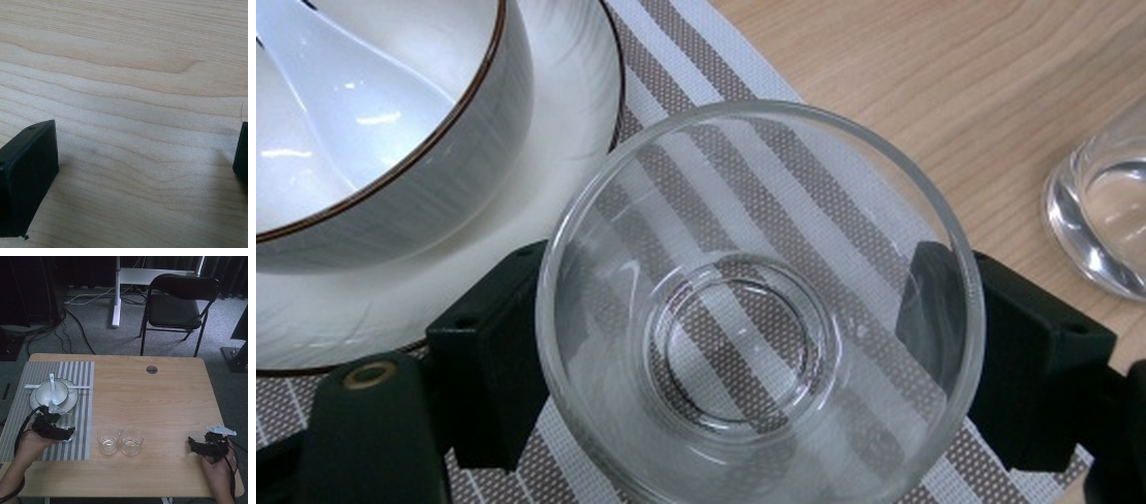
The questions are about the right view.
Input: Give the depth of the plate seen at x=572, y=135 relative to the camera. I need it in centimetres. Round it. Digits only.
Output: 17
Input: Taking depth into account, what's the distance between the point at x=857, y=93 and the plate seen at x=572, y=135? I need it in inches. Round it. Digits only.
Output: 5
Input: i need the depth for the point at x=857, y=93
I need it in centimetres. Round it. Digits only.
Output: 19
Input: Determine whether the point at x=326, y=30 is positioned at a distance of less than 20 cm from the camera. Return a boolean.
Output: True
